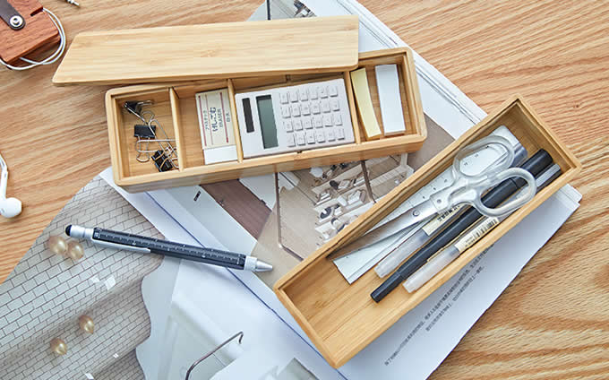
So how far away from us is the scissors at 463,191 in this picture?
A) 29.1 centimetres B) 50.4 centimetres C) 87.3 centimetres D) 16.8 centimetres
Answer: B
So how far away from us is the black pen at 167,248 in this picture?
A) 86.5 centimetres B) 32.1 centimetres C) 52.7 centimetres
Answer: C
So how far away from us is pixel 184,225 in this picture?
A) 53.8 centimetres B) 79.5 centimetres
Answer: A
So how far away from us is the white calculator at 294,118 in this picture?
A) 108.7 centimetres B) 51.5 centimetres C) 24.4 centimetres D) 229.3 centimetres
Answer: B
